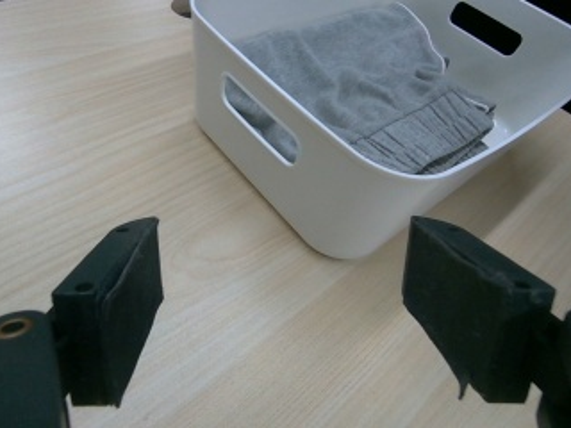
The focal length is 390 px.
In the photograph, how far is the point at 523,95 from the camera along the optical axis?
36.4 centimetres

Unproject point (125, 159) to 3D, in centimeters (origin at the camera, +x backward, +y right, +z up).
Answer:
(-27.2, -11.6, 3.9)

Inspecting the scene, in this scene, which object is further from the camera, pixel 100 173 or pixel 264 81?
pixel 100 173

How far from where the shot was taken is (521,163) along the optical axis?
37.2 centimetres

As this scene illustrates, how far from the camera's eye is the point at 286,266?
249mm

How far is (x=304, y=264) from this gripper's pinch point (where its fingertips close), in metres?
0.142

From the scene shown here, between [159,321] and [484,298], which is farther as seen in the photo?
[159,321]

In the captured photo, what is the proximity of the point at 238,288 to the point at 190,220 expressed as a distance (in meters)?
0.057

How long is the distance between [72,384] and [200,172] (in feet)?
0.741

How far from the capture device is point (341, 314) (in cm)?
23.8

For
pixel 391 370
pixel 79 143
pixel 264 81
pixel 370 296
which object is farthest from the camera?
pixel 79 143

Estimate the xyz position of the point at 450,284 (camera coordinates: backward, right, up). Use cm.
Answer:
(-8.2, 3.3, -1.4)

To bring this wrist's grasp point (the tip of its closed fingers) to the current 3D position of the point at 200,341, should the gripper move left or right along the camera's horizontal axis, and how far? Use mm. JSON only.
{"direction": "left", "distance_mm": 47}

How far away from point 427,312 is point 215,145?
23.8cm

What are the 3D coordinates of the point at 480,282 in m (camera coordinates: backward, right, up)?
(-0.073, 0.035, -0.012)

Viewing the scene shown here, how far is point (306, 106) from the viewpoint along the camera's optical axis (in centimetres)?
32.2

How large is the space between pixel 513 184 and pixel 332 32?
0.206 metres

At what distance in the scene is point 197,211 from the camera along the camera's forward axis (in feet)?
0.850

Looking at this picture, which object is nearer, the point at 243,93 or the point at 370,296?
the point at 370,296

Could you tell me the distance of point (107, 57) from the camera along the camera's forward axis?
336 mm

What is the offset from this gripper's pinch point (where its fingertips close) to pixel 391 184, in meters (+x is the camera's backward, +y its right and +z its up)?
(-0.073, 0.049, 0.021)

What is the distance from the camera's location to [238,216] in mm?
264

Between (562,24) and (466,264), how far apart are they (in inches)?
13.83

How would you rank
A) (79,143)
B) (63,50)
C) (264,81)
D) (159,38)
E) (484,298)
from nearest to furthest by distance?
1. (484,298)
2. (264,81)
3. (79,143)
4. (63,50)
5. (159,38)

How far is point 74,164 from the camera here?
259 mm

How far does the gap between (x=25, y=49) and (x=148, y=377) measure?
306 mm

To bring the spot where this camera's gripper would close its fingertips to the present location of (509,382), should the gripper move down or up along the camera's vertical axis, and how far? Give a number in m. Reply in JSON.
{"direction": "down", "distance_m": 0.023}
